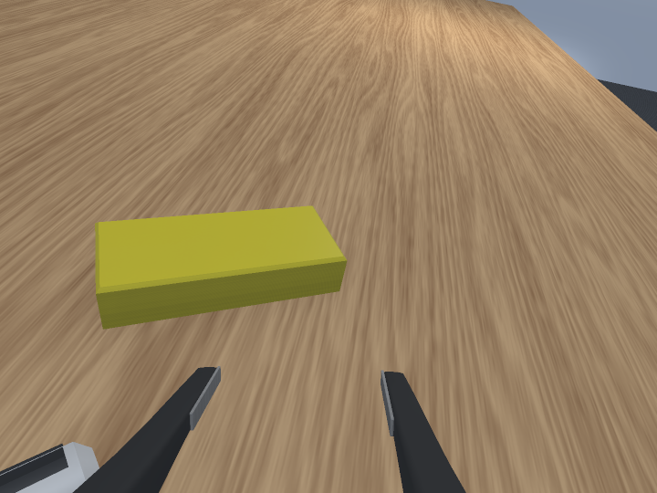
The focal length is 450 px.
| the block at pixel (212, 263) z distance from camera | 15.5 cm |
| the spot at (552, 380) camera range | 16.3 cm |
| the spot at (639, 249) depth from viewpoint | 24.9 cm |
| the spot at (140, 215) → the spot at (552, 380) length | 18.0 cm |
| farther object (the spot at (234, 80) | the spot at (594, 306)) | the spot at (234, 80) |
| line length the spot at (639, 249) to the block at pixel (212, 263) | 23.2 cm |
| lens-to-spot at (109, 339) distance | 14.6 cm |
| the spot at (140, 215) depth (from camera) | 19.9 cm |
